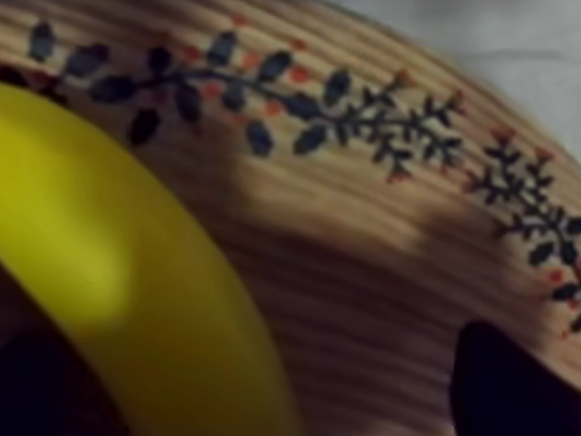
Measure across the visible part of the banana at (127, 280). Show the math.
True size ≈ 2.8 cm
Opposite edges: (59, 328), (202, 229)
Size in pixels = √((202 − 59)² + (328 − 229)²) = 174 px
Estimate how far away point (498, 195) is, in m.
0.141
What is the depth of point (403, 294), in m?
0.143
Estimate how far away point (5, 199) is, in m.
0.092
